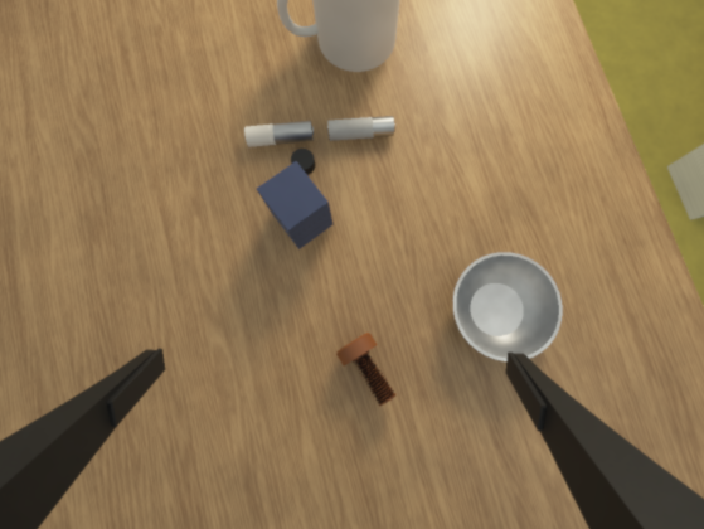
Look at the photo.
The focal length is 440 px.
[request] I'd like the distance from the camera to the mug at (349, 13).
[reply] 41.6 centimeters
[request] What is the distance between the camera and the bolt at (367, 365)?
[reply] 40.9 centimeters
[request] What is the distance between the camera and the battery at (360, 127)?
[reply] 46.4 centimeters
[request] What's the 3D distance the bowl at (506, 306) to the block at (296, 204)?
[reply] 23.1 centimeters
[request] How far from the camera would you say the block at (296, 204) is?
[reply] 39.5 centimeters
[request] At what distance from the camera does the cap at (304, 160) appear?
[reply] 46.3 centimeters
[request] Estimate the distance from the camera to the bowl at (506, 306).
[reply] 43.7 centimeters
